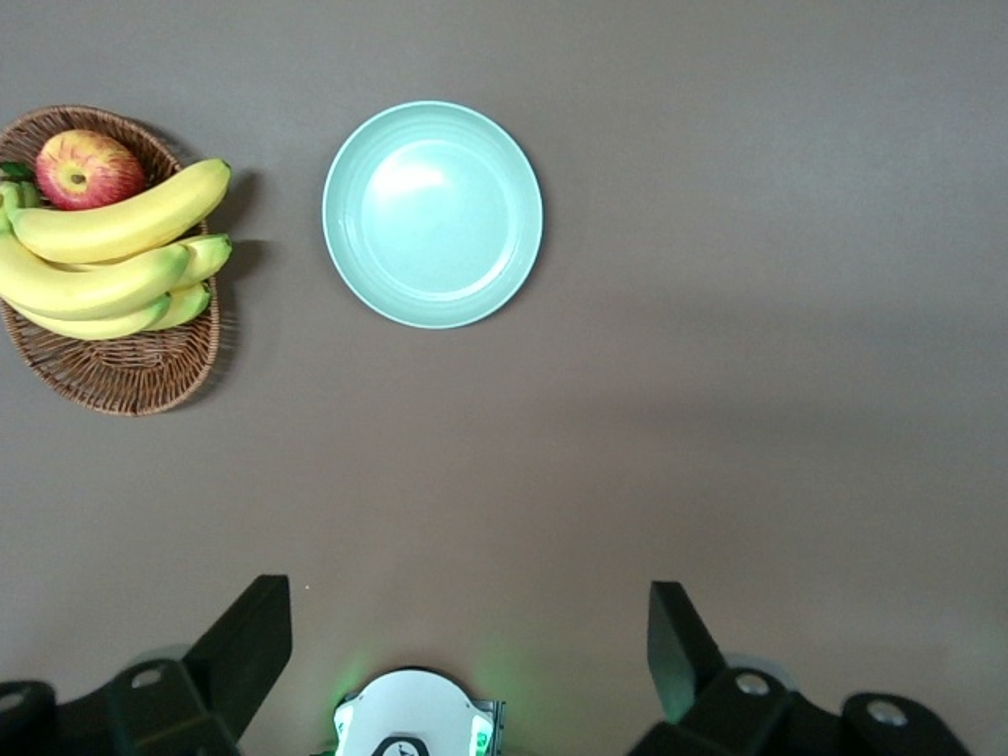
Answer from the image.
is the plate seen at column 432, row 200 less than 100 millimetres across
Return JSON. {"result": false}
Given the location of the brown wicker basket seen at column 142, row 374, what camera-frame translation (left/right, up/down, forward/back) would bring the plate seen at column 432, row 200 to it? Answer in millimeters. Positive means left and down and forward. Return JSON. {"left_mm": 296, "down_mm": 158, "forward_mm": 45}
